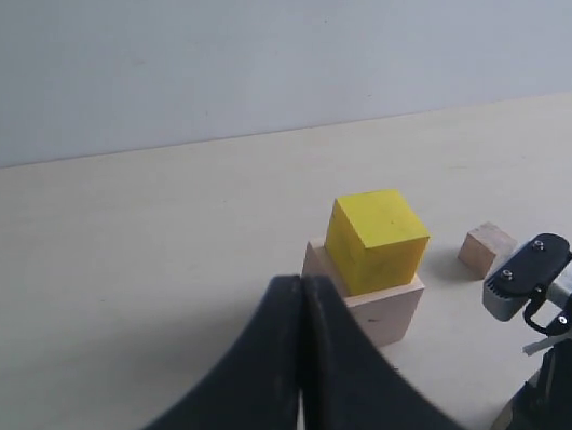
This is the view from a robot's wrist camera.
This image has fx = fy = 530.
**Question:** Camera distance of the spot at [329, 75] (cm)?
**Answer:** 71.5 centimetres

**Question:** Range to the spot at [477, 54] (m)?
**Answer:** 0.789 metres

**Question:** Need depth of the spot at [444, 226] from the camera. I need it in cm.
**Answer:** 64.7 centimetres

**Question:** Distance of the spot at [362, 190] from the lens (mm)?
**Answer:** 679 millimetres

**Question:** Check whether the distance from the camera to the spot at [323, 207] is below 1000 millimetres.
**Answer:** yep

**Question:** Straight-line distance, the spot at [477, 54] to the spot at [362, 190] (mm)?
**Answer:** 307 millimetres

